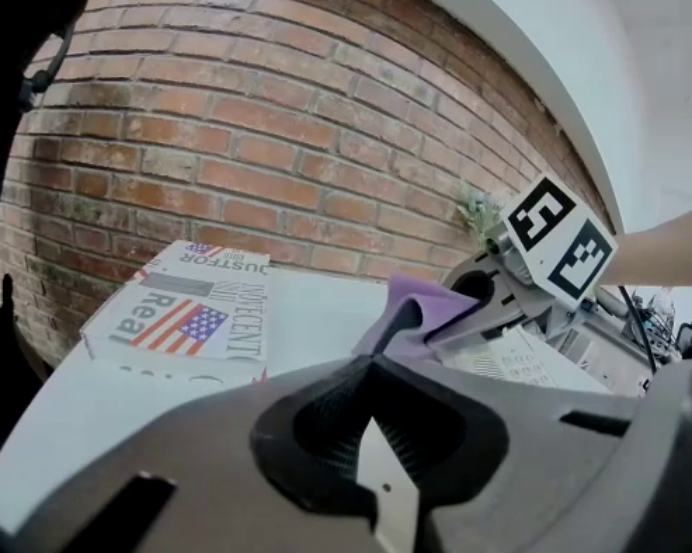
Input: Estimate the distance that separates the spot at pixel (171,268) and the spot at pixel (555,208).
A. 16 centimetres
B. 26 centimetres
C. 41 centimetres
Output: C. 41 centimetres
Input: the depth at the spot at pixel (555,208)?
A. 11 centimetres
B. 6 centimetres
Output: A. 11 centimetres
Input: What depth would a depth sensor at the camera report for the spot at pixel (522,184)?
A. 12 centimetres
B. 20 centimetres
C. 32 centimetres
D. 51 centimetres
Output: D. 51 centimetres
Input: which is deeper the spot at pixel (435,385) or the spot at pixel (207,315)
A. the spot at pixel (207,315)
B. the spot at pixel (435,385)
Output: A. the spot at pixel (207,315)
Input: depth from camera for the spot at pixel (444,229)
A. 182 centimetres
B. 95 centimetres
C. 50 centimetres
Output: C. 50 centimetres
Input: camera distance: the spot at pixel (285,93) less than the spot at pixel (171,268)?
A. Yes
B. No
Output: B. No
